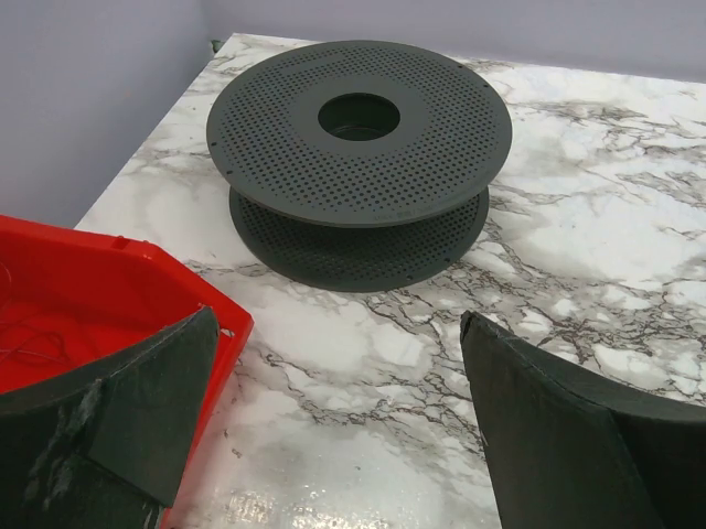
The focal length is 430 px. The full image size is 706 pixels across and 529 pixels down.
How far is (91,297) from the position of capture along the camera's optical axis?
0.801 ft

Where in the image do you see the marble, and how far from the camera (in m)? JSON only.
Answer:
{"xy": [337, 431], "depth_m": 0.228}

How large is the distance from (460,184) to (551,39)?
0.308m

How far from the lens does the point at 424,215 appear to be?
232 mm

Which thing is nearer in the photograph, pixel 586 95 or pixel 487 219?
pixel 487 219

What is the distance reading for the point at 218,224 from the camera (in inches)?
12.48

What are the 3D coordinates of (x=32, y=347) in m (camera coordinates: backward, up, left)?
(-0.256, -0.047, 0.194)

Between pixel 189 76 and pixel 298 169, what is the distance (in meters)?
0.316

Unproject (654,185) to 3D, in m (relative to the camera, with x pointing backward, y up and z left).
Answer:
(-0.341, 0.067, -0.238)

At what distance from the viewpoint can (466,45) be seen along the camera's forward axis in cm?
46.5

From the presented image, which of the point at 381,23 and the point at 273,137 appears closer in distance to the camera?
the point at 273,137

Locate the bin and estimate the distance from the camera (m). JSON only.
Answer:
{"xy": [77, 299], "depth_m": 0.251}

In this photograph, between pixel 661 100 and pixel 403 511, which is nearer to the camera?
pixel 403 511

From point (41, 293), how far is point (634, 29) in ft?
1.803

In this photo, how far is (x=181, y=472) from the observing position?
0.121 meters

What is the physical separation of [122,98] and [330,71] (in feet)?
0.665

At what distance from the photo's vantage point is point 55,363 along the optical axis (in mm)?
250

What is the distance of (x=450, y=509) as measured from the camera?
0.677 feet

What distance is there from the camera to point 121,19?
1.220 ft
